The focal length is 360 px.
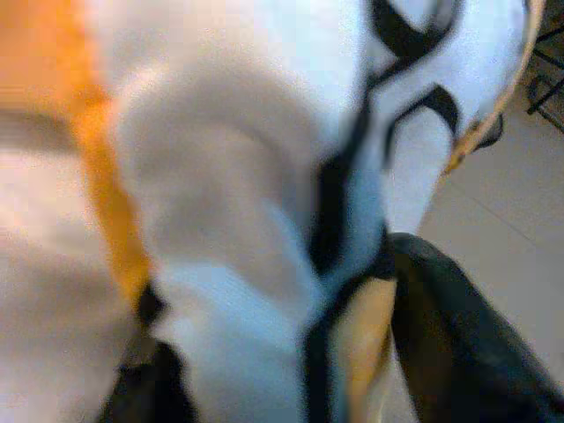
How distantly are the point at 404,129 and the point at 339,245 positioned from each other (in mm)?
57

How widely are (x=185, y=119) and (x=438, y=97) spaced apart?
0.079 m

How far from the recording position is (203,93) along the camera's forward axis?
0.060 m

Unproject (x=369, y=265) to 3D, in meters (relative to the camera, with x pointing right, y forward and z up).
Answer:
(0.016, 0.068, -0.010)

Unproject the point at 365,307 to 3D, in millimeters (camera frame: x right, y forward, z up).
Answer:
(16, 70, -19)

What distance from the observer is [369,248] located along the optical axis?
6.7 centimetres

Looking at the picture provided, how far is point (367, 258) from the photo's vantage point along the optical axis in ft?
0.221

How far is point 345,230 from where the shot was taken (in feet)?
0.209

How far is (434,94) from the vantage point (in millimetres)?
104

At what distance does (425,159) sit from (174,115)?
0.279 feet

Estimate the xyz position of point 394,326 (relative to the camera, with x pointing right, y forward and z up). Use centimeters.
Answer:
(2.5, 8.1, -2.6)

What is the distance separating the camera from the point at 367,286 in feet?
0.228

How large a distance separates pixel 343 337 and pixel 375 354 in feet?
0.041

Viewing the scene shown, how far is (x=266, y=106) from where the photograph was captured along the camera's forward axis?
2.36 inches

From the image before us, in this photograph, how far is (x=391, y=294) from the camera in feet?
0.245

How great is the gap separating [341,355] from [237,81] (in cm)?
5.3

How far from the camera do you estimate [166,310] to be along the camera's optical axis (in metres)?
0.062
